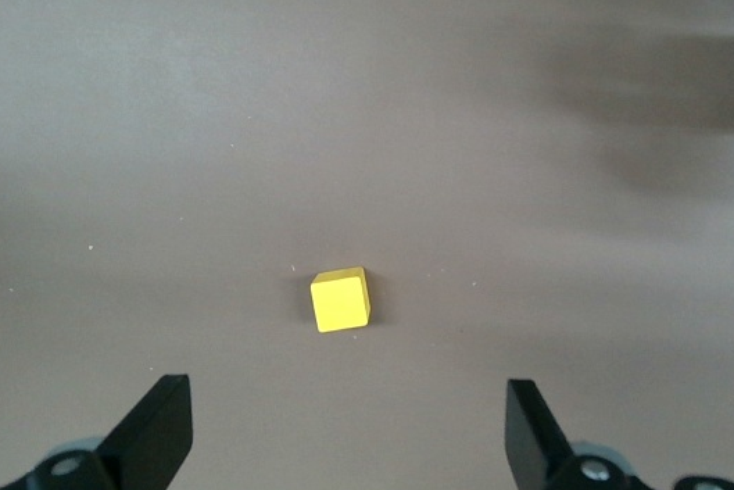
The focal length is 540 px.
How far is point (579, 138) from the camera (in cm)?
54.7
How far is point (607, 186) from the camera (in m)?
0.551
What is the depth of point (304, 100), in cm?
55.2
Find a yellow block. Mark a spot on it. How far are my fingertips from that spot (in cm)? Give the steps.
Where the fingertips would meet: at (353, 392), depth ≈ 16.4 cm
Yellow block: at (340, 299), depth ≈ 51.6 cm
Forward = object depth - fingertip depth = 51.6 - 16.4 = 35.2 cm
Right of the fingertips ≈ -3.6 cm
Down from the fingertips ≈ 3.9 cm
Total distance = sqrt(forward^2 + right^2 + down^2) = sqrt(35.2^2 + (-3.6)^2 + 3.9^2) = 35.6 cm
